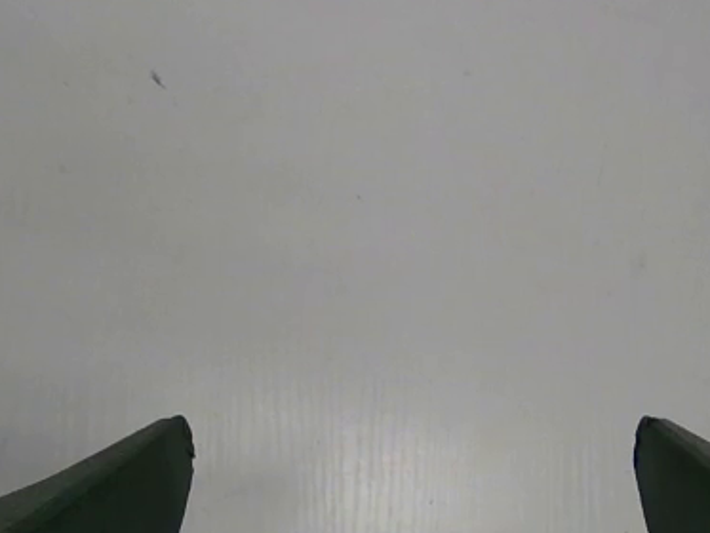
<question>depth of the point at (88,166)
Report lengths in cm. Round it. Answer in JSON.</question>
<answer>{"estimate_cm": 28}</answer>
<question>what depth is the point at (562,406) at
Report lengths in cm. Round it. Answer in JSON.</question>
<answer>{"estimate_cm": 31}</answer>
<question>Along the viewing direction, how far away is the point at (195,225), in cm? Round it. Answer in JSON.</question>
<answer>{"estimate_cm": 28}</answer>
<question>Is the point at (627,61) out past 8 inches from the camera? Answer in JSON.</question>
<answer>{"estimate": true}</answer>
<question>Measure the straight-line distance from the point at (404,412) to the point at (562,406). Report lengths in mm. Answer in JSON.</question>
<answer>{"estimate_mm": 71}</answer>
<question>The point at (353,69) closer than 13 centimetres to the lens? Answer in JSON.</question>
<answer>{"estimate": false}</answer>
